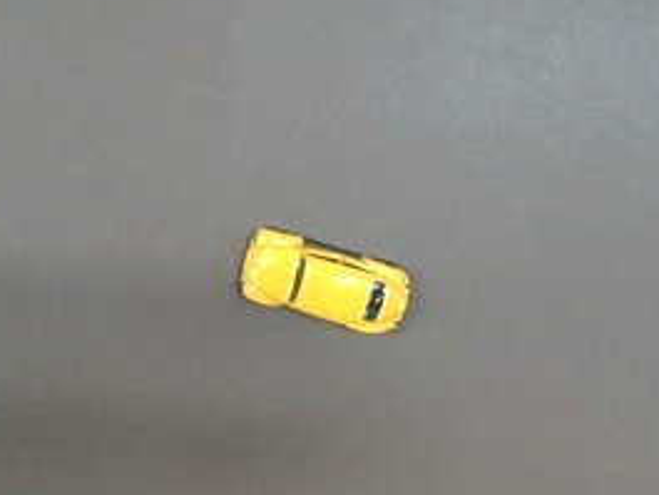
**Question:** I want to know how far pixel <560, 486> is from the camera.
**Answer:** 63.6 centimetres

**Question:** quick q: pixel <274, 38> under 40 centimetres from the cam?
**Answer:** no

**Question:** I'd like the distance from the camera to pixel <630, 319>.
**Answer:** 62.3 centimetres

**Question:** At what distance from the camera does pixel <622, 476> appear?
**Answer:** 63.2 centimetres

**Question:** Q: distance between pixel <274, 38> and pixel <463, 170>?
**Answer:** 14.6 centimetres

